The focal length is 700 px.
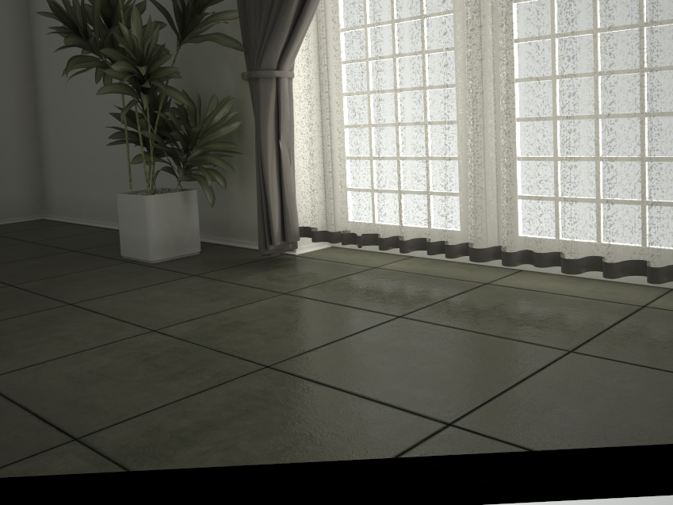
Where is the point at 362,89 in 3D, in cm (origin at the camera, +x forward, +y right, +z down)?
(316, 12, -74)

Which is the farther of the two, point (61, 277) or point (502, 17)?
point (61, 277)

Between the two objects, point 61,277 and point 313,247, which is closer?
point 61,277

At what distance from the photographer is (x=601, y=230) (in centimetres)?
258

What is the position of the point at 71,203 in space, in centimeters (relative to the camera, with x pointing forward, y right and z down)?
(538, -206, -38)

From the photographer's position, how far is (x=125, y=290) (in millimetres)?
3050

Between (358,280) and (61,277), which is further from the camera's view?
(61,277)

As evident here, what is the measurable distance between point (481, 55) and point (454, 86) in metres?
0.18

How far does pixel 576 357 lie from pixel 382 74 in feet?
5.05

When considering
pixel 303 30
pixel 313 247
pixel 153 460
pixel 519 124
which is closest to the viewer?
pixel 153 460

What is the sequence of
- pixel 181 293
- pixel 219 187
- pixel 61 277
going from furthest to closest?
pixel 219 187, pixel 61 277, pixel 181 293

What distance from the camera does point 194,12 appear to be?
3378mm

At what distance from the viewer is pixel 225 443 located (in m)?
1.58

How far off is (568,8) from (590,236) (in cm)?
82

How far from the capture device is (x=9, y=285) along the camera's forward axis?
10.7 feet

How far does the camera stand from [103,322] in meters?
2.57

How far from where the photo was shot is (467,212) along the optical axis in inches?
116

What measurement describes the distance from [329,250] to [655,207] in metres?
1.81

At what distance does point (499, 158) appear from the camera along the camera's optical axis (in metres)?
2.81

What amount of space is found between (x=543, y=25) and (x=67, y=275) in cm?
245

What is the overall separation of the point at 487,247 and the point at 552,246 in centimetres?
26

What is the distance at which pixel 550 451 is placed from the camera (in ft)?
5.62

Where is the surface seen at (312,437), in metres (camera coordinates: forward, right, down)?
(1.60, -0.05, 0.40)
